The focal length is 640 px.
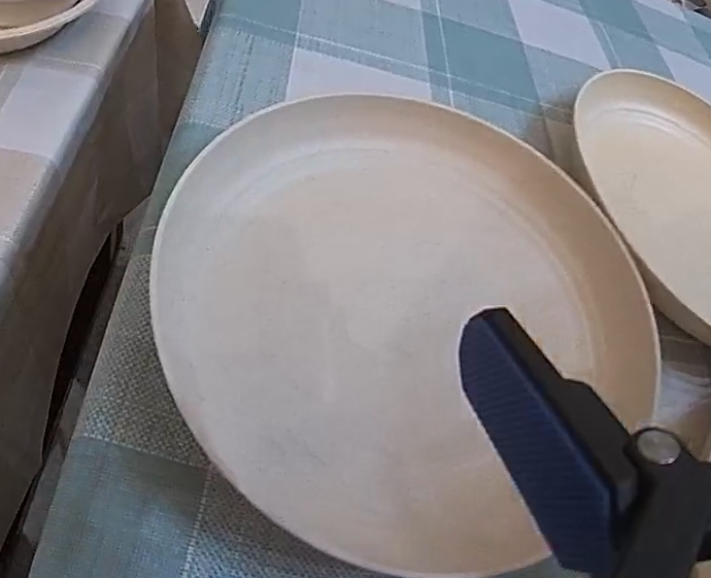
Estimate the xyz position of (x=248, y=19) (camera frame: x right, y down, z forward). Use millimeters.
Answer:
(-67, -176, 382)

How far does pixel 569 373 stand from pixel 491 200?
10.2 cm

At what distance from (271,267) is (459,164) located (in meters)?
0.123

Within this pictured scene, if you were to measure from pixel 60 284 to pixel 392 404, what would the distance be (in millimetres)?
339

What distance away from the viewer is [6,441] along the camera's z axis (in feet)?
1.415

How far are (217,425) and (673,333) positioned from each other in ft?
0.859

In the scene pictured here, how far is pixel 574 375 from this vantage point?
291mm

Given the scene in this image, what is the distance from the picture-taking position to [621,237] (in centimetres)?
31.3

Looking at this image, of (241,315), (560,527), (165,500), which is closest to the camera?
(560,527)

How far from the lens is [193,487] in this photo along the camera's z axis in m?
0.222

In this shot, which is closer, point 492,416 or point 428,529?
point 492,416

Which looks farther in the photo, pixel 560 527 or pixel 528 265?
pixel 528 265

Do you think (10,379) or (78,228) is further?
(78,228)

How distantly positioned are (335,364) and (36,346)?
30.4 cm

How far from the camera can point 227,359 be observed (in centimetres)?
25.4

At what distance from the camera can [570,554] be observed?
0.086 metres

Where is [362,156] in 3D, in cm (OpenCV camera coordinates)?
(0.4, -6.9, 32.8)

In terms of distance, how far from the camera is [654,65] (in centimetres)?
53.4

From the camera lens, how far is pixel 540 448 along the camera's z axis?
0.317 ft

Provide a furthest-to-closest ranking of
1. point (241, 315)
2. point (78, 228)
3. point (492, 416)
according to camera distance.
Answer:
point (78, 228), point (241, 315), point (492, 416)

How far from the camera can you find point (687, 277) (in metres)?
0.369

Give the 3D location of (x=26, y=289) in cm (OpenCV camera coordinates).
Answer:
(-22.2, 0.8, 39.3)

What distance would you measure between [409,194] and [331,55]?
125mm
